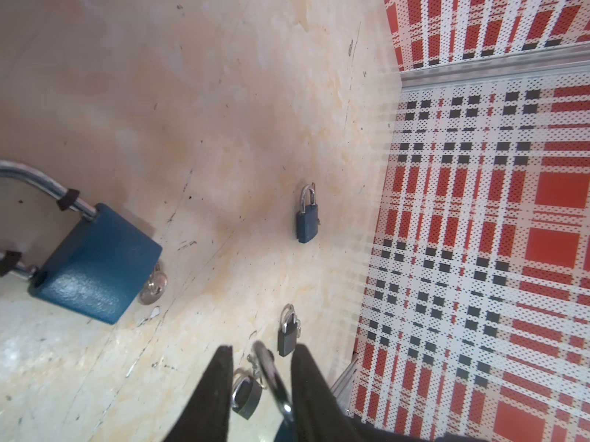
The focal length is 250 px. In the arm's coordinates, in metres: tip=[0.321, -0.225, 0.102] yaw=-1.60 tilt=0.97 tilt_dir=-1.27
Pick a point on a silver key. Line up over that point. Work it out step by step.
Silver key: at (153, 286)
Where the gripper would land: (259, 362)
Error right in the image ≈ 0.008 m (measured parallel to the ground, though from here the point appears left of the landing spot)
Error up in the image ≈ 0.002 m
Image right, in the arm's axes = (cos(yaw), sin(yaw)) = (cos(-1.60), sin(-1.60)) = (-0.029, -1.000)
Image up, in the arm's axes = (-sin(yaw), cos(yaw)) = (1.000, -0.029)
Move = error right × image right + error up × image up = 0.008 × (-0.029, -1.000) + 0.002 × (1.000, -0.029) = (0.002, -0.008) m
Target = tip + move = (0.321, -0.225) + (0.002, -0.008) = (0.323, -0.233) m
Distance to move = √(0.002² + (-0.008)²) = 0.008 m
Lined up to begin with (within 0.02 m)? 0.008 < 0.02, so yes
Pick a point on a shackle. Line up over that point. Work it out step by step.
Shackle: at (270, 367)
Where the gripper would land: (259, 362)
Error right in the image ≈ 0.004 m
Error up in the image ≈ -0.004 m
Image right, in the arm's axes = (cos(yaw), sin(yaw)) = (cos(-1.60), sin(-1.60)) = (-0.029, -1.000)
Image up, in the arm's axes = (-sin(yaw), cos(yaw)) = (1.000, -0.029)
Move = error right × image right + error up × image up = 0.004 × (-0.029, -1.000) + (-0.004) × (1.000, -0.029) = (-0.004, -0.004) m
Target = tip + move = (0.321, -0.225) + (-0.004, -0.004) = (0.317, -0.229) m
Distance to move = √((-0.004)² + (-0.004)²) = 0.006 m
Lined up to begin with (within 0.02 m)? 0.006 < 0.02, so yes
